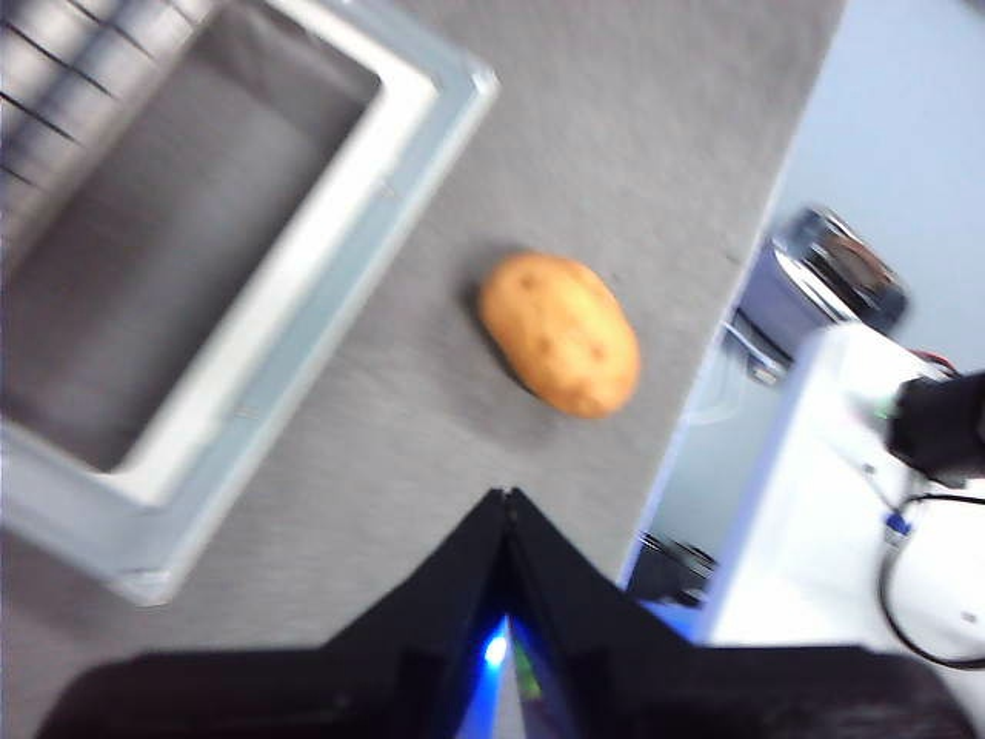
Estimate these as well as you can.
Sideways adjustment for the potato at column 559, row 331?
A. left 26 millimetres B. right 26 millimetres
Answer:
B. right 26 millimetres
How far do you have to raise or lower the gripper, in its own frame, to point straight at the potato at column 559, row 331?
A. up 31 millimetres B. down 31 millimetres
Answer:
B. down 31 millimetres
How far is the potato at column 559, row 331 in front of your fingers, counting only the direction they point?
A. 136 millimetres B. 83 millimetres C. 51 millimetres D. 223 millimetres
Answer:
D. 223 millimetres
